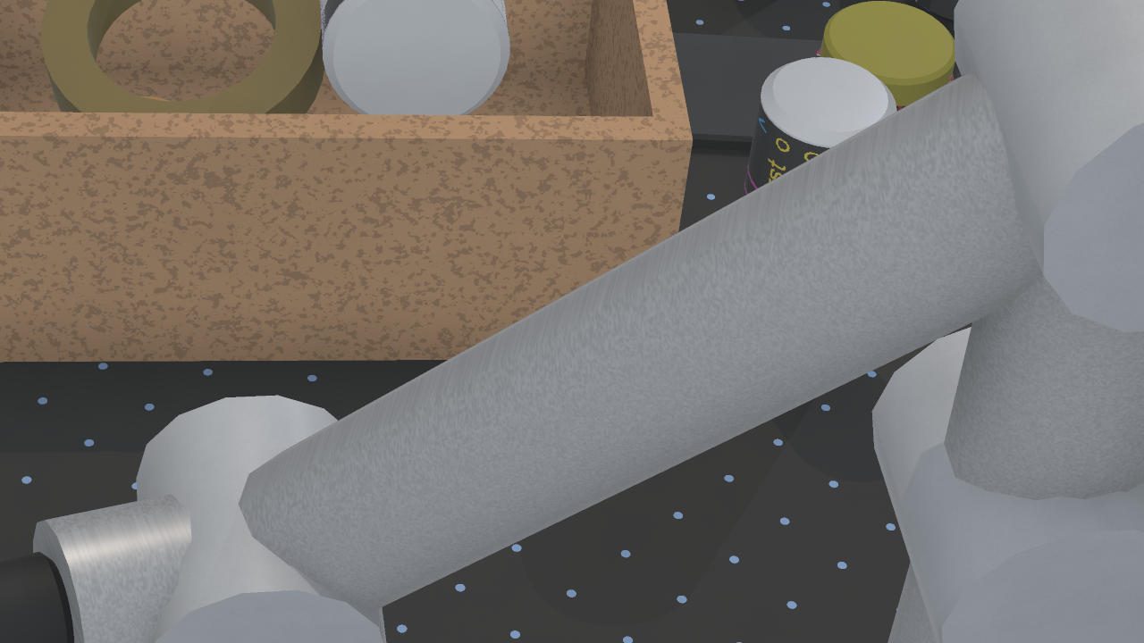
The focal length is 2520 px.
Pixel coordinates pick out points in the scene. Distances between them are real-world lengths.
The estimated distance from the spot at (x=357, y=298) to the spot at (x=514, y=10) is 202 mm.
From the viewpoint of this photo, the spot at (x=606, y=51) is 1103 mm away.
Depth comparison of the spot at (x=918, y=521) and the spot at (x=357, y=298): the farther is the spot at (x=357, y=298).
